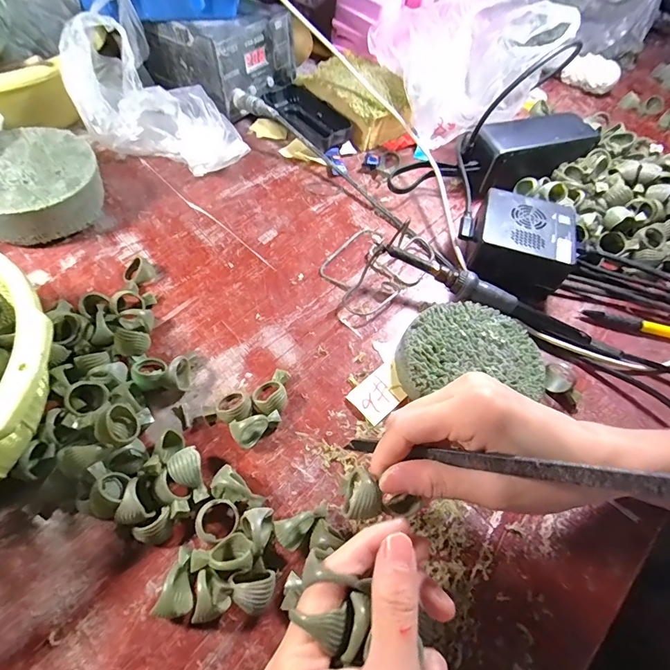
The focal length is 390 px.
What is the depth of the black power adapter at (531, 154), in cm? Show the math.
Edge pixels: (464, 160), (598, 132)
Real size ≈ 14.3 cm
Size in the image = √((598 - 464)² + (160 - 132)²) = 137 px
Distance from the camera = focal length · real size / size in the image = 390 · 14.3 / 137 = 40.7 cm
